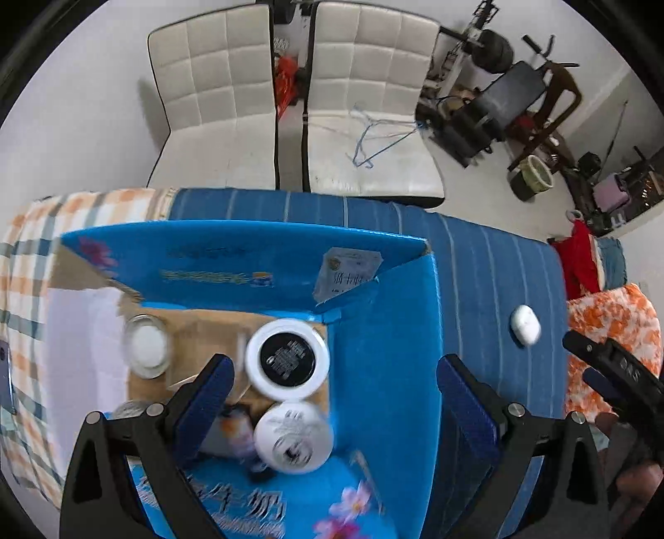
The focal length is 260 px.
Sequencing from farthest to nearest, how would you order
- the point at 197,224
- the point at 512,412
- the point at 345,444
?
the point at 345,444 > the point at 197,224 > the point at 512,412

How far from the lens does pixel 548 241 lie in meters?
1.236

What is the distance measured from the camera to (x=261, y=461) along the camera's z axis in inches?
6.91

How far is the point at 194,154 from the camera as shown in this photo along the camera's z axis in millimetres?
636

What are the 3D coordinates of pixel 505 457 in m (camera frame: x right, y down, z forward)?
(0.047, 0.048, 0.045)

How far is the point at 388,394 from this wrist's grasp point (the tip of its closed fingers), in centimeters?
7.5

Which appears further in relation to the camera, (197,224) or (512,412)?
(197,224)

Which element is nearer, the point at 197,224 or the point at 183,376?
the point at 197,224

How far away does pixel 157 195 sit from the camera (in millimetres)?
262

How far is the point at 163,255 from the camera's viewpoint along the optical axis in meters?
0.165

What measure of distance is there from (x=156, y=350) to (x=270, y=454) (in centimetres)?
14.4

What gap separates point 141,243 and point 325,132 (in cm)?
70.5

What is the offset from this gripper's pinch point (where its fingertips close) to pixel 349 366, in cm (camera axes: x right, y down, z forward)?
(1.4, 3.9, 8.3)

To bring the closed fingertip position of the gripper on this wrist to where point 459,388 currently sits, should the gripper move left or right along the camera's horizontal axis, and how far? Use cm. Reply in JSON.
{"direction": "right", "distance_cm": 5.0}

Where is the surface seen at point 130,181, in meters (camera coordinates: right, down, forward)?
(-0.769, -0.382, 0.673)

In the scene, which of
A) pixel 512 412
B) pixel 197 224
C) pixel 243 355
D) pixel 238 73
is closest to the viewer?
pixel 512 412

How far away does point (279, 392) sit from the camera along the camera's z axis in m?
0.197

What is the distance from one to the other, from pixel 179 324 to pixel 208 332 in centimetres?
3.5

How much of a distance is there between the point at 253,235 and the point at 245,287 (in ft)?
0.218

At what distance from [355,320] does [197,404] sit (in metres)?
0.155

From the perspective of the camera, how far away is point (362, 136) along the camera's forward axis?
2.298 ft

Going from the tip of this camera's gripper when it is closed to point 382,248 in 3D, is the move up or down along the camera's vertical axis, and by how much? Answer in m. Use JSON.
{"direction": "up", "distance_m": 0.057}

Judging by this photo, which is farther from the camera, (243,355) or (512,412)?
(243,355)

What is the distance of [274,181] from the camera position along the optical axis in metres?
0.620

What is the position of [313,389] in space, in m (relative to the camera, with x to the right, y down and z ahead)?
(-0.017, 0.090, 0.202)

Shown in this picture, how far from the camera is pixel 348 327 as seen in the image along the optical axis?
22.1 cm

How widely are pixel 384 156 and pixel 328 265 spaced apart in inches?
25.41
